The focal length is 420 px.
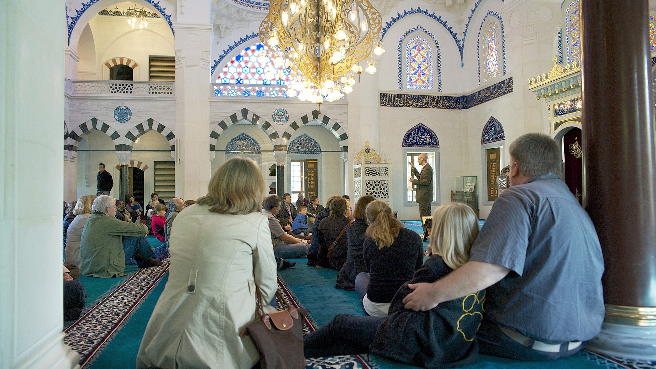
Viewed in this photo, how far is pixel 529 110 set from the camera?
30.0 ft

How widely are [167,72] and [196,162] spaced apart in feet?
12.7

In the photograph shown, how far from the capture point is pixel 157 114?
10.0 meters

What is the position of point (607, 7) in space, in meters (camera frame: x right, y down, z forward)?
(1.23, -0.78, 1.85)

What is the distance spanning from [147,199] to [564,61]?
11.3 meters

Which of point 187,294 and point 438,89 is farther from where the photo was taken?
point 438,89

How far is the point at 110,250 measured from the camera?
419 centimetres

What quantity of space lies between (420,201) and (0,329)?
6645mm

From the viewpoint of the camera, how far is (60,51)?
4.87 feet

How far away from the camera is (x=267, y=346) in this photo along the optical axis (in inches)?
59.1

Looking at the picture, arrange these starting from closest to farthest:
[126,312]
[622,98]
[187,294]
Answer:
[187,294] → [622,98] → [126,312]

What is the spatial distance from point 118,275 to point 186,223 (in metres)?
3.13

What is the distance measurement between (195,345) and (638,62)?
2.14 m

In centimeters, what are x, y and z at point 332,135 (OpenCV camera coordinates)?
(16, -160, 1362)

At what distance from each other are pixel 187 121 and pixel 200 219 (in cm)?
900

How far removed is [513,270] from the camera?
1581 mm

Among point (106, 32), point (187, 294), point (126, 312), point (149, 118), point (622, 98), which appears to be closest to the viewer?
point (187, 294)

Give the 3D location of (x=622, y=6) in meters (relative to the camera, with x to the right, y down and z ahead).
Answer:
(1.28, -0.78, 1.83)

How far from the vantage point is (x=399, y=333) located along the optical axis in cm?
168

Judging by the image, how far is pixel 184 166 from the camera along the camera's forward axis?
9.80m

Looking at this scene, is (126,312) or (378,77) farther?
(378,77)

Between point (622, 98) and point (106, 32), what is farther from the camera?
point (106, 32)

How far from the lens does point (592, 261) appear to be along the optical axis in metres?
1.66
